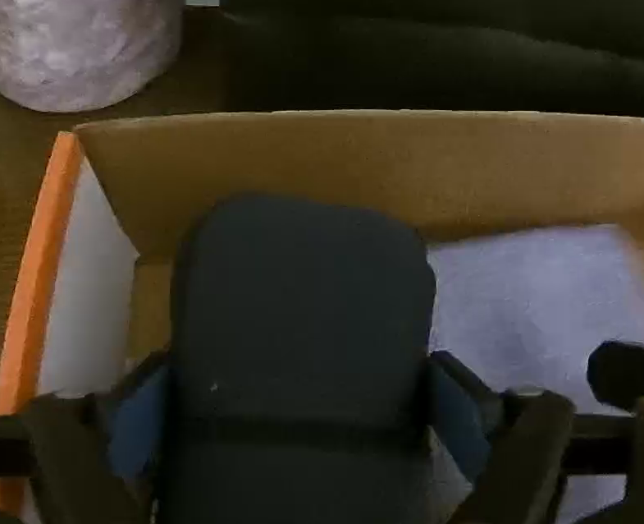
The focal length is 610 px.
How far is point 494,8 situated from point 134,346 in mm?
176

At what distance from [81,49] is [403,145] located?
0.146 metres

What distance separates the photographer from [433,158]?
0.192 m

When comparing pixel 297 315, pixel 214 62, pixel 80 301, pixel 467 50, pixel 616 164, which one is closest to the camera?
pixel 297 315

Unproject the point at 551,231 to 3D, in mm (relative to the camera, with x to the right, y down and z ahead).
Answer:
(90, -11, 227)

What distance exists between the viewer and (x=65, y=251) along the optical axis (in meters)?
0.153

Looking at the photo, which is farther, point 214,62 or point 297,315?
point 214,62

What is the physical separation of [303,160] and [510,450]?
12.4 cm

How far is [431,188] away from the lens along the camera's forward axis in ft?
0.669

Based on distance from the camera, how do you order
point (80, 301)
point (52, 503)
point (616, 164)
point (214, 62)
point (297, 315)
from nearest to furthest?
point (52, 503) < point (297, 315) < point (80, 301) < point (616, 164) < point (214, 62)

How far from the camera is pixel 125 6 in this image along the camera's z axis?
0.231 metres

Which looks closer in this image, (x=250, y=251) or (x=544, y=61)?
(x=250, y=251)

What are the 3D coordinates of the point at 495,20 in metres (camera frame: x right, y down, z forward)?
(0.066, -0.090, 0.211)

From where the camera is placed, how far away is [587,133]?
0.618 feet

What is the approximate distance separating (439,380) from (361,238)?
4.0 centimetres

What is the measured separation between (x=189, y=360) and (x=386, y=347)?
0.044 meters

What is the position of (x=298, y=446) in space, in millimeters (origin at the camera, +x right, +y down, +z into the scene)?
(-5, 39, 126)

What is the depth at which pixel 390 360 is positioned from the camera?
137 millimetres

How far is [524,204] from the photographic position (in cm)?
21.6

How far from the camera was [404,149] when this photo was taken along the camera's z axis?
7.41 inches

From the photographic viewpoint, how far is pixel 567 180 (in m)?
0.207

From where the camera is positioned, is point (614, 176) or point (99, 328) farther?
point (614, 176)

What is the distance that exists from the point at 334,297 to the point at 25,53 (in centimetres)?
18.5
